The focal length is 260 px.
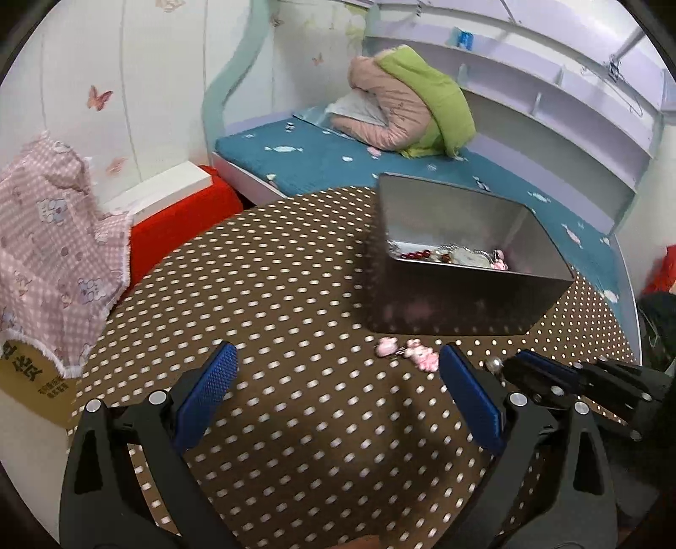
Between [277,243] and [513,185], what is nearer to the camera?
[277,243]

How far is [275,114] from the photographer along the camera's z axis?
1.26m

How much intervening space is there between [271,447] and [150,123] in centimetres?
129.8

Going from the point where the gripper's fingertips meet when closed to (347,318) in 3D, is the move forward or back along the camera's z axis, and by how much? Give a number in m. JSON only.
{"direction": "forward", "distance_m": 0.045}

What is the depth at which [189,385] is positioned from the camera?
0.242ft

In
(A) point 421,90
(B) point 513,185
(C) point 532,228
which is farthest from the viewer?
(B) point 513,185

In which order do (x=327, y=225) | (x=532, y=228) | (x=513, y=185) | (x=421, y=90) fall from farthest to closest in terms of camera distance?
1. (x=513, y=185)
2. (x=421, y=90)
3. (x=327, y=225)
4. (x=532, y=228)

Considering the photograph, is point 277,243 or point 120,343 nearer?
point 120,343

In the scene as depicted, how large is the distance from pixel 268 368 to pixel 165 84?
1277mm

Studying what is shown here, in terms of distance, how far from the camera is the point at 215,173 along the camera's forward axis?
1.12m

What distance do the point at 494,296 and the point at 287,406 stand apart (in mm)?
137

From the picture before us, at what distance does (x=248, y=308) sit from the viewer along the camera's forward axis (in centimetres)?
17.4

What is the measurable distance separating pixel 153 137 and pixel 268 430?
51.00 inches

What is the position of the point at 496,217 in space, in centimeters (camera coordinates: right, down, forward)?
(14.0, -4.9, 19.6)

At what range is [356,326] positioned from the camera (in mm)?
173

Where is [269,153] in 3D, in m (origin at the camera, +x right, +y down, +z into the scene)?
(-0.292, -0.503, 0.996)

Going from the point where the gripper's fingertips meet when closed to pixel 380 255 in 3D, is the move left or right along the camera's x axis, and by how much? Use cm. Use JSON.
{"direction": "right", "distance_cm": 2.3}

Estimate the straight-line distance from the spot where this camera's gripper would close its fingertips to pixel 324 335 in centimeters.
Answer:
3.6

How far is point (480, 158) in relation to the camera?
4.088 feet

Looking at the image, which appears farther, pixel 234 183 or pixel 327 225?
pixel 234 183

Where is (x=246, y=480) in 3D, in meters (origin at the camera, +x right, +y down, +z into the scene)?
(-0.048, 0.111, 0.098)

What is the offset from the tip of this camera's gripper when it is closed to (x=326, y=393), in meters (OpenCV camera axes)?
(-0.006, 0.036, 0.008)

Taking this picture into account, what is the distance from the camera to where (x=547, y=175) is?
1031 mm

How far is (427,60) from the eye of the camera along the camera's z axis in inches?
43.67

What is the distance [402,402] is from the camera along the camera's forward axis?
0.450 feet

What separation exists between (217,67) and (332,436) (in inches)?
55.17

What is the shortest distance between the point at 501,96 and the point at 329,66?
104.6cm
